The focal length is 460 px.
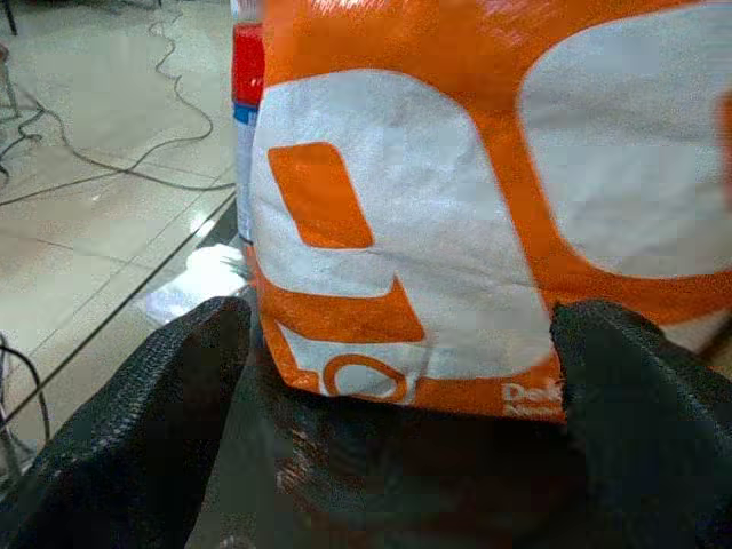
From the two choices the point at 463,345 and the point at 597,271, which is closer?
the point at 597,271

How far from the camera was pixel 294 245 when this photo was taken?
0.864ft

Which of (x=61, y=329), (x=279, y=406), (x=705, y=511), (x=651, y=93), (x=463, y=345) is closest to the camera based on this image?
(x=705, y=511)

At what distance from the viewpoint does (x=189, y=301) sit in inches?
15.94

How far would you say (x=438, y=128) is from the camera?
7.83 inches

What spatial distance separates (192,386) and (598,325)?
0.074 metres

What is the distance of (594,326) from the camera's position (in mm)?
90

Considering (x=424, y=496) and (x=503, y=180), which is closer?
(x=503, y=180)

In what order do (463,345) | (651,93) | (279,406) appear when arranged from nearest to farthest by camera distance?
(651,93), (463,345), (279,406)

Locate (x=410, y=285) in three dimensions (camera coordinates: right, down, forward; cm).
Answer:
(2.3, 0.9, 24.6)

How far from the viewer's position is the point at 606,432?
8.2 centimetres

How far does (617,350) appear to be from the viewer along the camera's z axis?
82 mm

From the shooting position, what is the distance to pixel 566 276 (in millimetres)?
219

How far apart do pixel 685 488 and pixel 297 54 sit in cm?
21.1

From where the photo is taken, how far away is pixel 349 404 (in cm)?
33.4

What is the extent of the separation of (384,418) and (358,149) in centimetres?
19.6

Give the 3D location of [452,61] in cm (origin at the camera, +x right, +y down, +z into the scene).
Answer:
(3.4, -8.2, 18.3)

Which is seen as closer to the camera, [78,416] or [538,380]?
[78,416]

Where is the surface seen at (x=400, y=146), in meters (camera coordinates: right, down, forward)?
(0.015, -0.055, 0.209)

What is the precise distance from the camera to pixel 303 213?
25.1cm

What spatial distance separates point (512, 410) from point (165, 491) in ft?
0.829

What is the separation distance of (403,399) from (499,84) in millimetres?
197

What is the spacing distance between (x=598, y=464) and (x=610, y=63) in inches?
5.64
